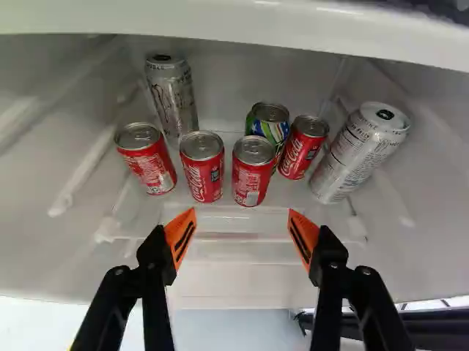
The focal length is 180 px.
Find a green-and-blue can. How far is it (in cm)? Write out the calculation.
Position in the image: (272, 131)
Opposite edges: (245, 128), (285, 141)
Span in pixels = √((285 - 245)² + (141 - 128)²) = 42 px
Real span ≈ 6.2 cm
Depth = focal length × real span / span in pixels = 180 × 6.2 / 42 = 26.6 cm
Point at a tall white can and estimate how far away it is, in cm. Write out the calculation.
Position in the image: (359, 153)
Opposite edges: (337, 134), (374, 169)
Span in pixels = √((374 - 337)² + (169 - 134)²) = 51 px
Real span ≈ 6.3 cm
Depth = focal length × real span / span in pixels = 180 × 6.3 / 51 = 22.2 cm
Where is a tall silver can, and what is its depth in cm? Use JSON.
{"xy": [174, 102], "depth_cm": 26.3}
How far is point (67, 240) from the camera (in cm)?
19.7
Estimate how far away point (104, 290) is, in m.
0.101
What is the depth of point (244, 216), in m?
0.280
